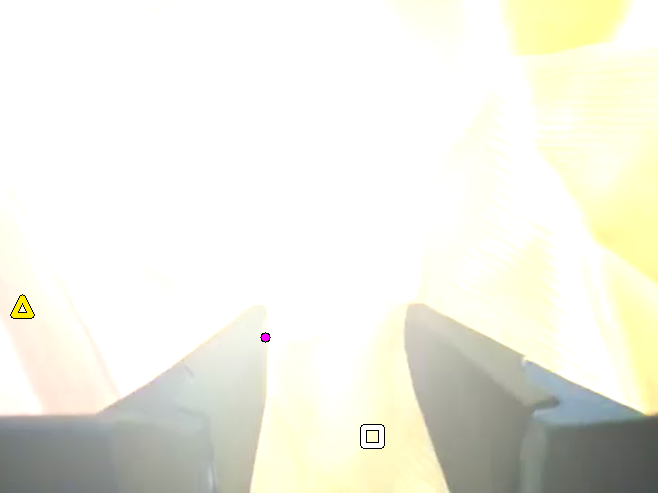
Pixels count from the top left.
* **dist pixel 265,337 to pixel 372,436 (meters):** 0.047
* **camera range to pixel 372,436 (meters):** 0.117
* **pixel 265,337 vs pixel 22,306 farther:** pixel 22,306
